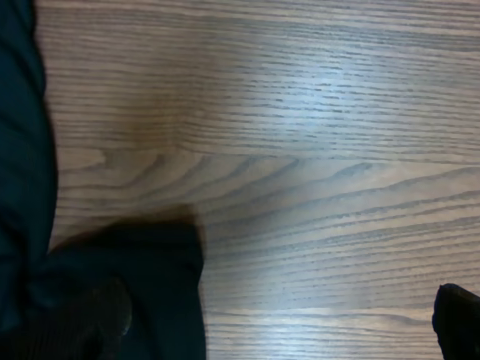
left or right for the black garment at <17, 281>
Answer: left
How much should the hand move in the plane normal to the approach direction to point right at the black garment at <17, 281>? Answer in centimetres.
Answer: left 17.3, then down 8.0
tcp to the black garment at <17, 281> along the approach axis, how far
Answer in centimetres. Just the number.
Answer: 8.9
